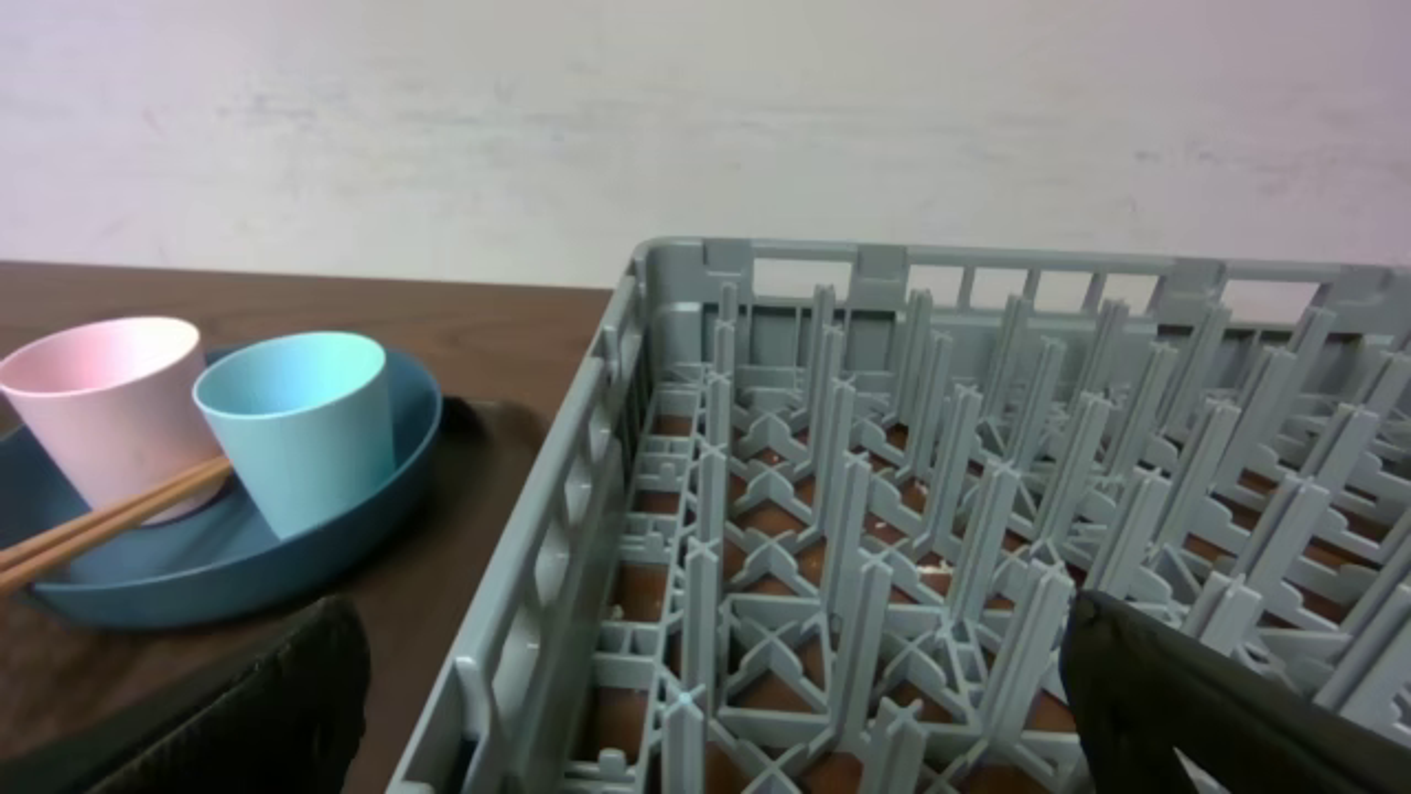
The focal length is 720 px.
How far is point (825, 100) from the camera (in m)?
0.53
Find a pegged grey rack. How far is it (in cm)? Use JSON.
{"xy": [849, 470], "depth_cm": 26.4}
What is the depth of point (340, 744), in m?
0.09
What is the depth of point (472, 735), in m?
0.17
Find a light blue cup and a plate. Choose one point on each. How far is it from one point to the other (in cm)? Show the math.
Light blue cup: pixel (305, 431), depth ≈ 28.6 cm
Plate: pixel (232, 565), depth ≈ 27.4 cm
Offset in the image plane ≈ 5.6 cm
Depth offset = 28.6 − 27.4 = 1.2 cm
Distance = √(offset in the image plane² + depth offset²) = √(5.6² + 1.2²) = 5.7 cm
